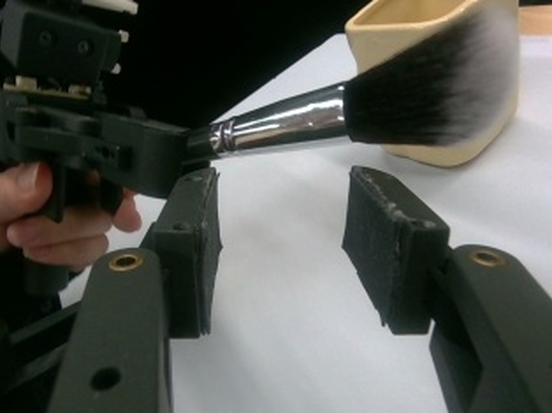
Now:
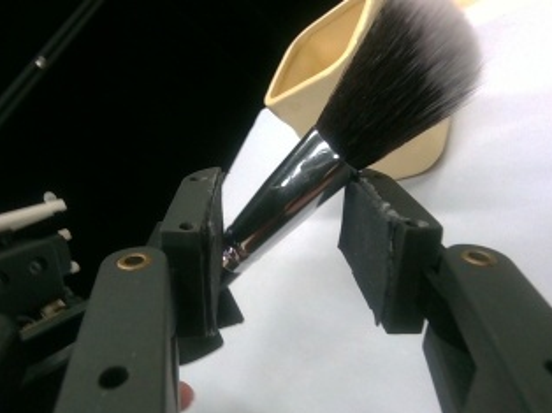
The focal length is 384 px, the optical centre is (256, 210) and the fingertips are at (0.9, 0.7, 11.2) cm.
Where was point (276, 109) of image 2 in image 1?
[352, 38]
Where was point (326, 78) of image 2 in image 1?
[414, 30]
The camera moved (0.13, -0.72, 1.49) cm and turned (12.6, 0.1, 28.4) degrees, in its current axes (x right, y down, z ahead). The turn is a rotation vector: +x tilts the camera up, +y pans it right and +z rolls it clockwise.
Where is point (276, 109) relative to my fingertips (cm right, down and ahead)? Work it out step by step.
Match in image 1: (352, 38)
Lens distortion: small
With the camera's turn undone = (352, 38) rotated by (-12.6, -0.1, -28.4) degrees = (277, 107)
Disparity in y = 107 - 109 = -2 px, too small to triangulate
Estimated depth ≈ 26.4 cm
Right of the camera = (x - centre x) × depth / focal length = (276 - 256) × 26.4 / 384 = 1.4 cm
Down from the camera = (y - centre y) × depth / focal length = (109 - 210) × 26.4 / 384 = -6.9 cm
From the fingertips = (right, down, depth) - fingertips = (1.4, -6.9, 26.4) - (0.9, 0.7, 11.2) = (0.5, -7.6, 15.2) cm
Would the fingertips close on that exact spot? no
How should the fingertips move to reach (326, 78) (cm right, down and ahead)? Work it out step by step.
Match in image 1: (414, 30)
Lens distortion: small
With the camera's turn undone = (414, 30) rotated by (-12.6, -0.1, -28.4) degrees = (323, 75)
Disparity in x = 323 - 326 = -3 px, too small to triangulate
Estimated depth ≈ 22.4 cm
Right of the camera = (x - centre x) × depth / focal length = (326 - 256) × 22.4 / 384 = 4.1 cm
Down from the camera = (y - centre y) × depth / focal length = (78 - 210) × 22.4 / 384 = -7.7 cm
From the fingertips = (right, down, depth) - fingertips = (4.1, -7.7, 22.4) - (0.9, 0.7, 11.2) = (3.2, -8.4, 11.2) cm
Would the fingertips close on that exact spot? no
